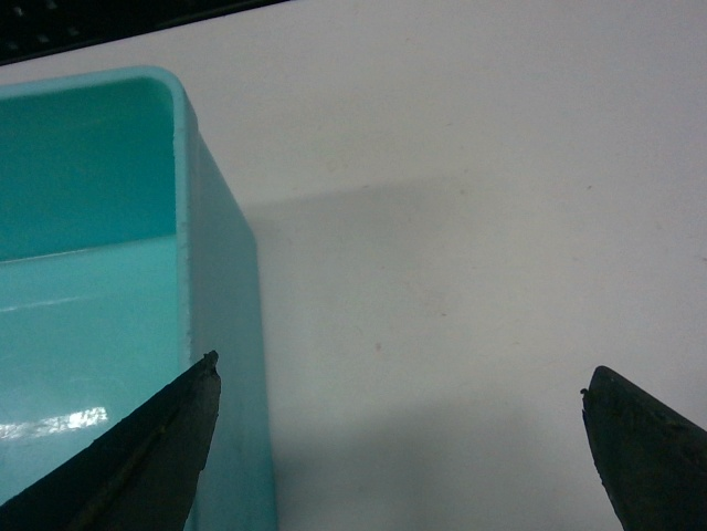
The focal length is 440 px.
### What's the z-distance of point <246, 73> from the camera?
27.1 cm

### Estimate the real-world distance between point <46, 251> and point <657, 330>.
29.4 cm

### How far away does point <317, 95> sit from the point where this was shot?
26.2 cm

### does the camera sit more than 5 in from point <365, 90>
yes

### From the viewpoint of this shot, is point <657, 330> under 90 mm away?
no

